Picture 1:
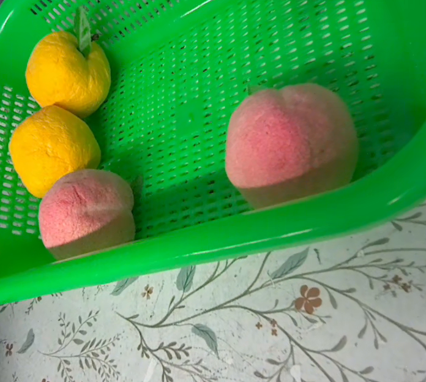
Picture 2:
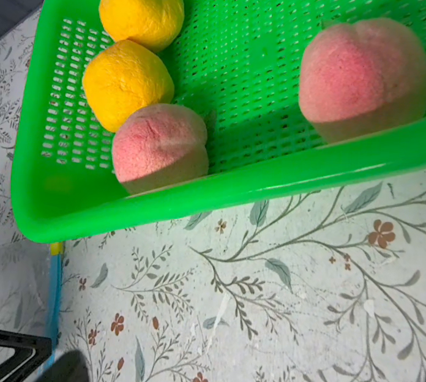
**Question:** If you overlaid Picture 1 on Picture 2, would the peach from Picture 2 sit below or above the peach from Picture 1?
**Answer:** above

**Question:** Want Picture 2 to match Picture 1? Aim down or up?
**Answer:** up

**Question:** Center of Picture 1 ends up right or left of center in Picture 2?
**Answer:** right

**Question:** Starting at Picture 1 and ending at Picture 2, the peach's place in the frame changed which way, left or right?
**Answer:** right

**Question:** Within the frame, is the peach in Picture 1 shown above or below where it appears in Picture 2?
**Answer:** below

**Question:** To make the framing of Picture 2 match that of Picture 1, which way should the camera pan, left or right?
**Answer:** right

